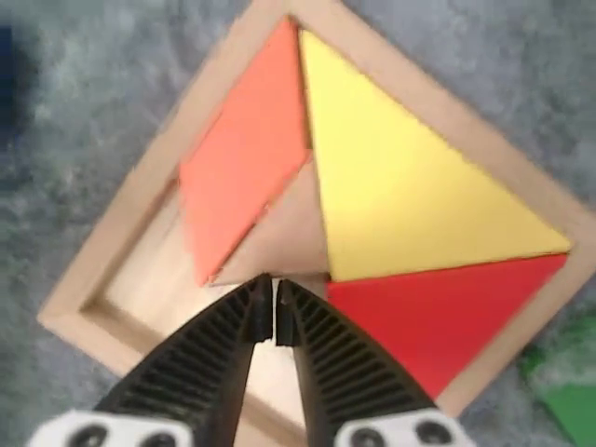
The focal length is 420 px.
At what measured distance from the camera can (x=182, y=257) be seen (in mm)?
130

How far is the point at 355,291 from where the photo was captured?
0.402 ft

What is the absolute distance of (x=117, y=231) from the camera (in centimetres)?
12.4

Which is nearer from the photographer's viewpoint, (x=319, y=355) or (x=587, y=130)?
(x=319, y=355)

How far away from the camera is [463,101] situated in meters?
0.12

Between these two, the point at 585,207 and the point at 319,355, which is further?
the point at 585,207

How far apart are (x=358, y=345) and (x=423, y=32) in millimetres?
85

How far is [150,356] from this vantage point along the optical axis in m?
0.09

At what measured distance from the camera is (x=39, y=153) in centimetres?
12.6

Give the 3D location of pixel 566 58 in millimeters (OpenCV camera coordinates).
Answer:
(76, -44, 117)

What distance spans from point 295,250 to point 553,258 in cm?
7.2

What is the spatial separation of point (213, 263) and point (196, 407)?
0.05m

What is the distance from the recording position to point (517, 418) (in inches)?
5.57

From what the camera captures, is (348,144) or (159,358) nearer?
(159,358)

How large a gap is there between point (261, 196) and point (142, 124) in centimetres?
4.1

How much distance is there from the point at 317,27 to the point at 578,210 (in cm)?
8.7

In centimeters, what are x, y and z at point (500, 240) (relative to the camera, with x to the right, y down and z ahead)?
(5.8, 0.6, 11.9)

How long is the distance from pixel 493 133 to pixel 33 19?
131 mm

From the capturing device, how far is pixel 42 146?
0.12 meters

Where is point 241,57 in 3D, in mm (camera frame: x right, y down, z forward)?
(-14, -43, 113)

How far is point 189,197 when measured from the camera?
0.401 ft
